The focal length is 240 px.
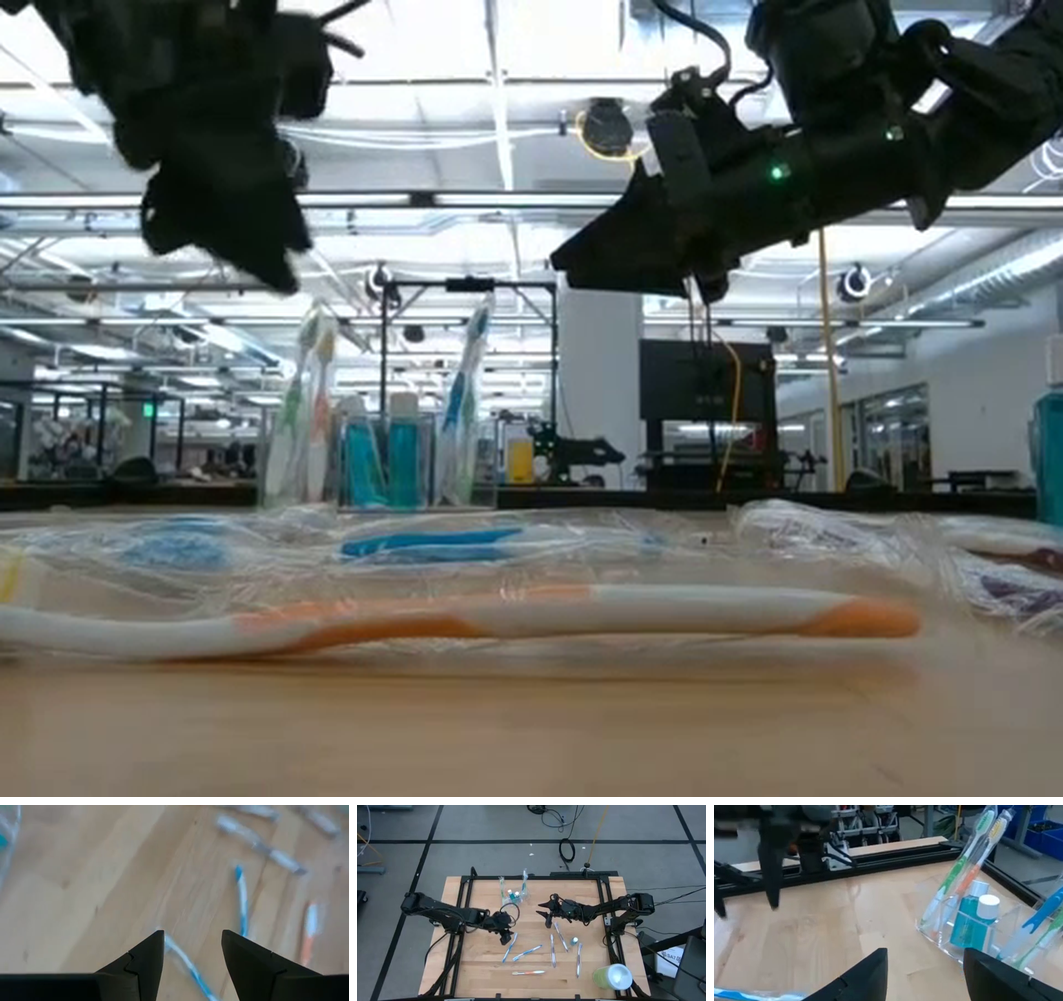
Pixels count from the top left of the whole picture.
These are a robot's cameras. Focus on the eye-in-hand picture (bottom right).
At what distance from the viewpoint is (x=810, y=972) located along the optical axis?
31.5 centimetres

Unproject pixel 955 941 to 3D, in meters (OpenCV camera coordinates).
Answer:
(0.091, 0.052, 0.314)

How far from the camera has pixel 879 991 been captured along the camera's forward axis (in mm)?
84

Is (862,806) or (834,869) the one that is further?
(862,806)

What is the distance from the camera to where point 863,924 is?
395 mm

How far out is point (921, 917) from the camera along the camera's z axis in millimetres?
399

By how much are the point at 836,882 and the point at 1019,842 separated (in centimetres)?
287.6

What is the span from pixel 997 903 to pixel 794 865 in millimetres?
452

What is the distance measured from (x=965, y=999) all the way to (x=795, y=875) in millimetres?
422

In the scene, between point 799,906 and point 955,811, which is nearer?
point 799,906

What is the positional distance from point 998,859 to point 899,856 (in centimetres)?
241.0

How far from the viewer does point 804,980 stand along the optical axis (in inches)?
11.91

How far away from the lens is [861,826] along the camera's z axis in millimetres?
2072

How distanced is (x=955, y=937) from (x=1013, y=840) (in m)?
3.05

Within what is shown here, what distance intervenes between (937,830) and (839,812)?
1.35 metres

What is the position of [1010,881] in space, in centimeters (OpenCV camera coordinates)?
(23.8, -4.2, 45.2)

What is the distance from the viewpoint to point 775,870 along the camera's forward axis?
0.747 ft

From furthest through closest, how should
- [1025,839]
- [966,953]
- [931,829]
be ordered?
1. [1025,839]
2. [931,829]
3. [966,953]

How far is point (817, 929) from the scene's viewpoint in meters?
0.39

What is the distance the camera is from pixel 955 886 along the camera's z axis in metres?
0.32

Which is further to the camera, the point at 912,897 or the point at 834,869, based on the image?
the point at 834,869

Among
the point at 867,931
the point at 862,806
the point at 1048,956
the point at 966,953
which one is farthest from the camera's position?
the point at 862,806

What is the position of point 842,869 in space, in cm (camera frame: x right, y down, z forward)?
(-10.0, -7.2, 53.5)
